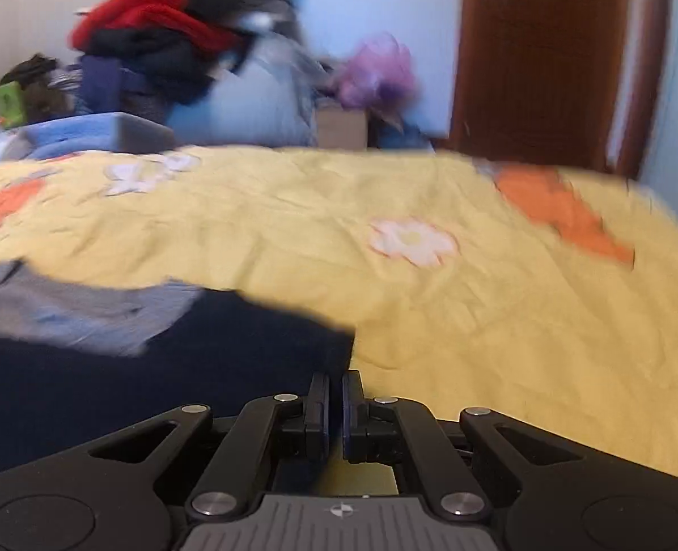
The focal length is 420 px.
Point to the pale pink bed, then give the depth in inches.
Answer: I can't answer that: there isn't a pale pink bed in the photo.
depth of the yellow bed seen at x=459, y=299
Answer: 9.9in
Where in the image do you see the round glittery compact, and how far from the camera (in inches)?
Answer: This image doesn't seem to have a round glittery compact in it.
